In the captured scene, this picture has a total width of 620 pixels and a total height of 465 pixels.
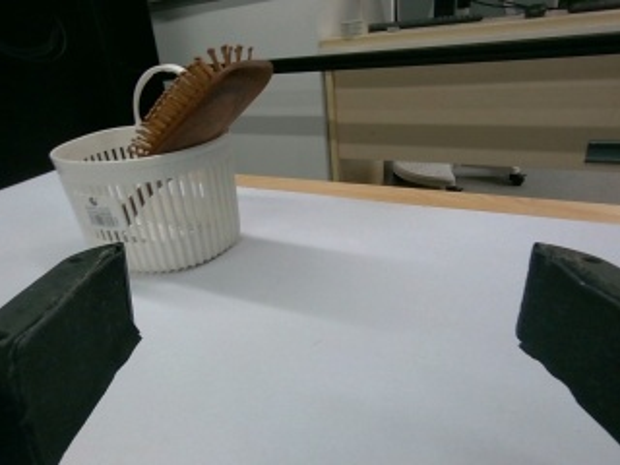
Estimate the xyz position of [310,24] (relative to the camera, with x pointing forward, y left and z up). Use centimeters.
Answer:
(138.8, -0.2, 68.8)

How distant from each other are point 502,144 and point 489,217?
1092mm

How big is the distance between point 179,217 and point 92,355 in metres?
0.26

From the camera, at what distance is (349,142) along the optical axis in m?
1.56

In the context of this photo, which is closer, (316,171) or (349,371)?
(349,371)

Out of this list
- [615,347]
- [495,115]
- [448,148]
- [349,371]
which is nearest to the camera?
[615,347]

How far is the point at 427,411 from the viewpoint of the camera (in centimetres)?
20.5

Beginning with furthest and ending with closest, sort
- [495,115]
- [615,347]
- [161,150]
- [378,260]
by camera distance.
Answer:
[495,115] → [378,260] → [161,150] → [615,347]

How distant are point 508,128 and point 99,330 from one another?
1434mm

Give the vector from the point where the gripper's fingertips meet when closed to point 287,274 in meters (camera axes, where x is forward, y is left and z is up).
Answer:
(0.216, 0.020, -0.026)

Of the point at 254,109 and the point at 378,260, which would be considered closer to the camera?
the point at 378,260

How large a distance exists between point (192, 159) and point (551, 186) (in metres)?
1.96

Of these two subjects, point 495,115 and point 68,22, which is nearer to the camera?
point 495,115

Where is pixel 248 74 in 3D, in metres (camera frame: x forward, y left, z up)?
(0.283, 0.042, 0.107)

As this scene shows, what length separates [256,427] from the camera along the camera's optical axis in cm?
20.4

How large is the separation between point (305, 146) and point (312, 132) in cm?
6.2

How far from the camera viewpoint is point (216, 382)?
0.760ft

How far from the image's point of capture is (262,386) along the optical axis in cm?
22.7

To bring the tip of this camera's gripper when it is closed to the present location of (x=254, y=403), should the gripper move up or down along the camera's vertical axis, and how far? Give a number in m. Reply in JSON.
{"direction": "down", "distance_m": 0.083}

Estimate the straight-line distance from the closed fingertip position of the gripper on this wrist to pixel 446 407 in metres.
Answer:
0.14

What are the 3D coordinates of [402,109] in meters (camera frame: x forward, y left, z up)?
(1.417, -0.304, 0.409)

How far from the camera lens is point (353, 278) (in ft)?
1.03

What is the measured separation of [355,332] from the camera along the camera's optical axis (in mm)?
262

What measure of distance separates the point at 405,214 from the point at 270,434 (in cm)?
26.4

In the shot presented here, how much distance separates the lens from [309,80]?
1.49 meters

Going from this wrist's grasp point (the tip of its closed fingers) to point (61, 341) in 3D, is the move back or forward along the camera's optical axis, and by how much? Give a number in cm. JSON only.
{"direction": "back", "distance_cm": 4.7}

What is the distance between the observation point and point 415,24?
1.50 meters
